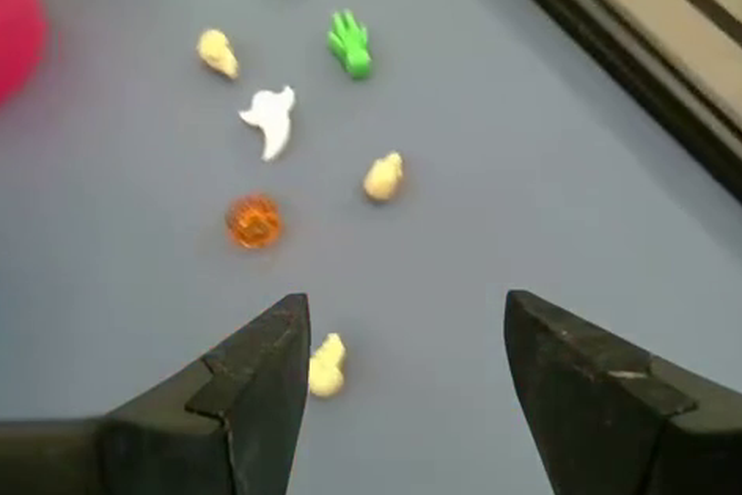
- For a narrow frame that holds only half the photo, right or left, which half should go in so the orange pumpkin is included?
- left
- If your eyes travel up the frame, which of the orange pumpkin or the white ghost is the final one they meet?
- the white ghost
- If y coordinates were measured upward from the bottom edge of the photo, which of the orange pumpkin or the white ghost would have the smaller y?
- the orange pumpkin
